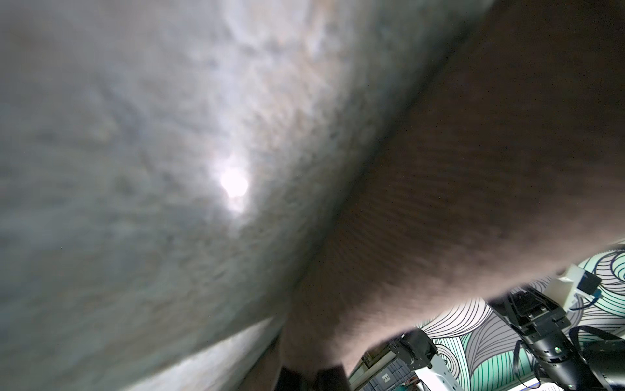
### With the spot at (519, 305) as zero, what's the depth of the spot at (444, 321), in inches?
16.6

### Give me the depth of the spot at (488, 355). (in inches)
28.0

### Pick the farther one: the spot at (498, 328) or the spot at (567, 320).
spot at (498, 328)

### How far is the spot at (297, 367) from me, looking through this camera, in inches?
2.6

